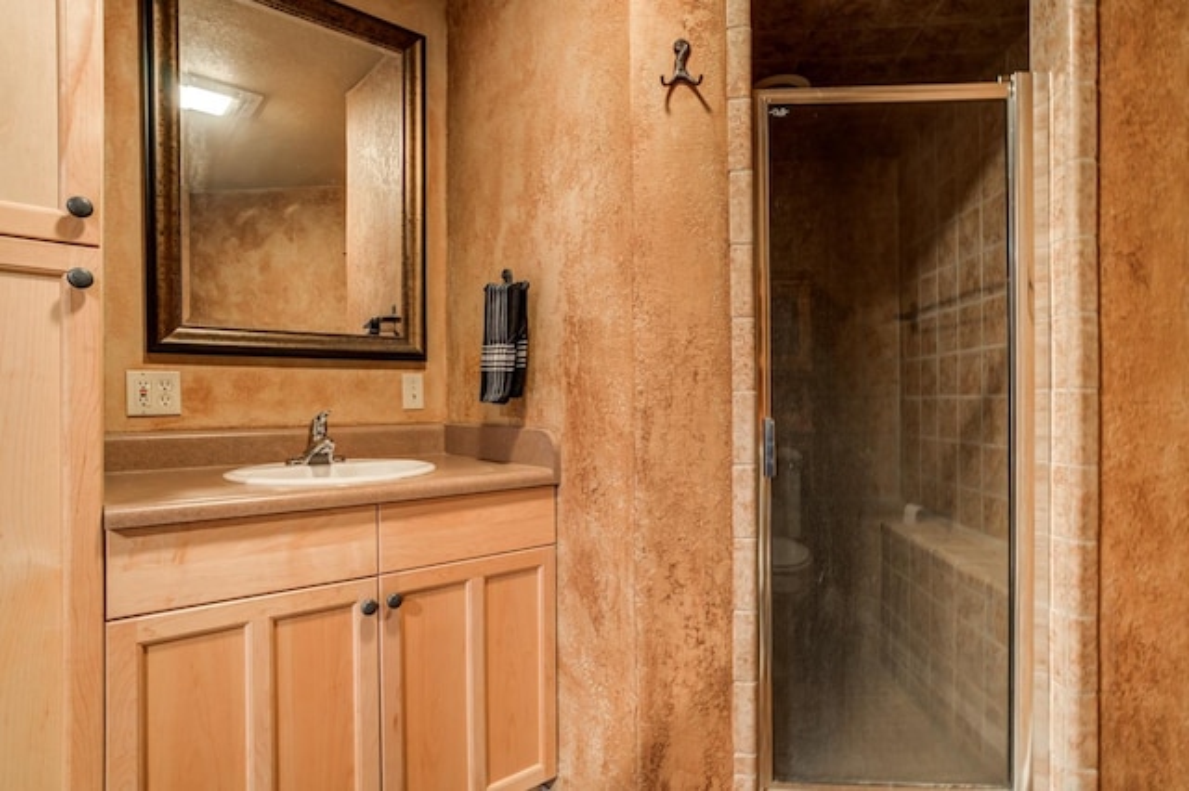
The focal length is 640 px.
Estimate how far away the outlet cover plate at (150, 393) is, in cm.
158.5
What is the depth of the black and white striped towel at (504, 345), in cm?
166.1
